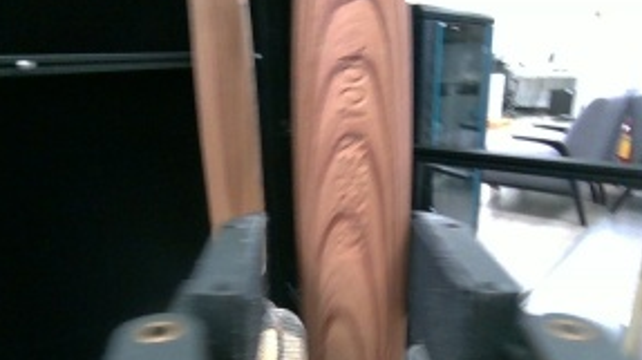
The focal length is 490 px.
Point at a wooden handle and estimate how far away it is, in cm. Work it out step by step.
Location: (352, 108)
Opposite edges: (296, 188), (410, 188)
Size in the image = 410 - 296 = 114 px
Physical size ≈ 2.2 cm
Distance from the camera = focal length * physical size / size in the image = 490 * 2.2 / 114 = 9.5 cm
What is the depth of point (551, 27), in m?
4.437
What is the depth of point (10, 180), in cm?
102.4
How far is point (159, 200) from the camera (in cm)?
131.1
